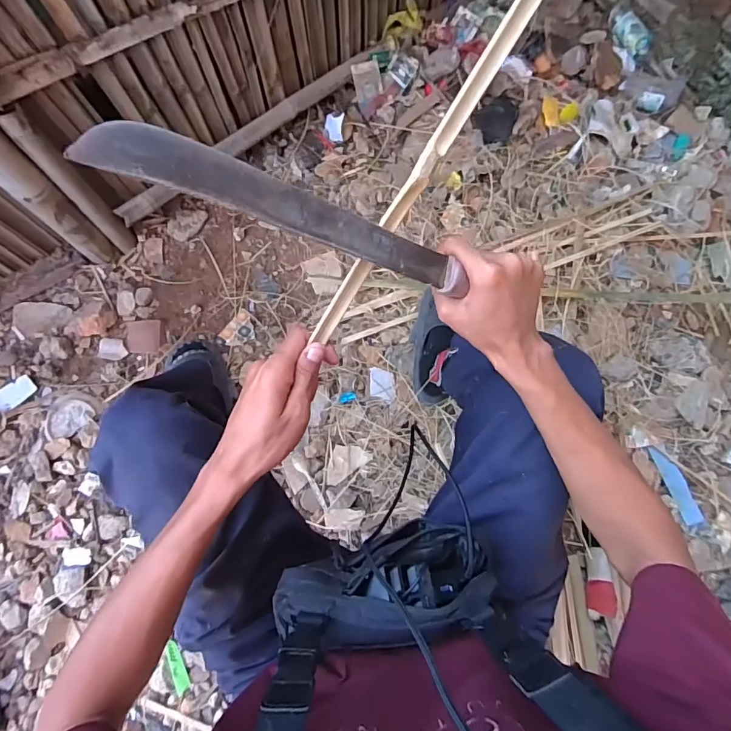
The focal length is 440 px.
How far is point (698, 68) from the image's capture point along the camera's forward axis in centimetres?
118.8

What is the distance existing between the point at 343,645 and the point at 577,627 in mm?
678

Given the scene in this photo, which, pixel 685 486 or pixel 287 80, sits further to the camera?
pixel 287 80

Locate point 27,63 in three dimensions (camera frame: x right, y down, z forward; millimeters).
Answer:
(-579, -518, 760)

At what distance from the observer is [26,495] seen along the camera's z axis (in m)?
1.011

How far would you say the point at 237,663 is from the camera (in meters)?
0.546

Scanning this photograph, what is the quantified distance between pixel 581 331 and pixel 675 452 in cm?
35.8

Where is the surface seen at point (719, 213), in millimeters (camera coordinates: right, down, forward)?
(936, -402, 1174)

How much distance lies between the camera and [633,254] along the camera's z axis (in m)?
1.132

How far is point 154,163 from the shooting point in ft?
0.923

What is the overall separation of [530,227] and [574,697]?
103.7 centimetres

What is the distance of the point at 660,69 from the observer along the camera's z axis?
1.247 m

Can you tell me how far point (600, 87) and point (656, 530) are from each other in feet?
4.119

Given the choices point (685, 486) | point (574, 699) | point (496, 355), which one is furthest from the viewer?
point (685, 486)

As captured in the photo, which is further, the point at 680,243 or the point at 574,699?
the point at 680,243

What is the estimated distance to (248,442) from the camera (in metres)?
0.373

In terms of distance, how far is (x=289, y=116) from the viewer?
3.770 feet

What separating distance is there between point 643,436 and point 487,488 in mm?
712

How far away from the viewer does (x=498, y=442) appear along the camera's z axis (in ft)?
1.773

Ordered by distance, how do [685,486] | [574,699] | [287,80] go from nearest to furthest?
[574,699] < [685,486] < [287,80]

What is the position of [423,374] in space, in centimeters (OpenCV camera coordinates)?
(13.5, 2.2, 103.4)

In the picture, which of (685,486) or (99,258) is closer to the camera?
(685,486)

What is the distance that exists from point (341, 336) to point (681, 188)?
0.974 metres
